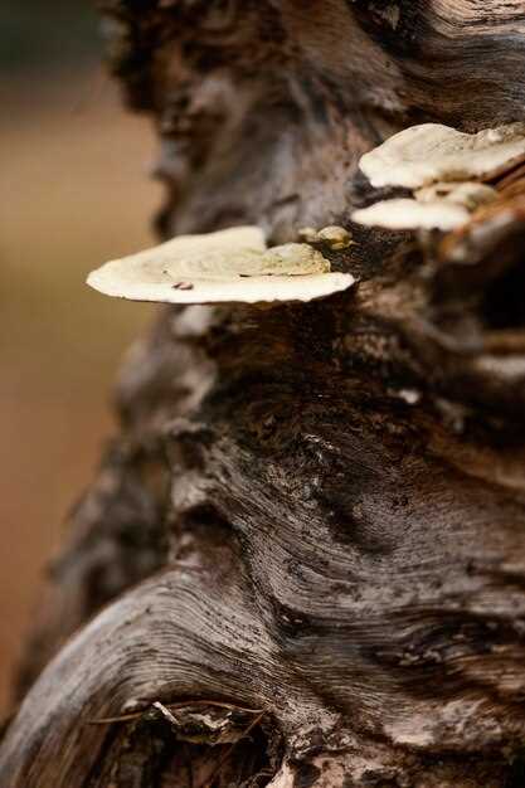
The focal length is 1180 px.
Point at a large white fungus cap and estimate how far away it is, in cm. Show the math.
Position in the image: (220, 272)
Opposite edges: (90, 275), (349, 275)
Apparent size = 349 - 90 = 259 px
Real size ≈ 9.5 cm
Distance from the camera = focal length · real size / apparent size = 1180 · 9.5 / 259 = 43.3 cm
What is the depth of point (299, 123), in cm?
56.4
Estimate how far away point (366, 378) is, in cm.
41.9
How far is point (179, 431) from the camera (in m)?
0.504
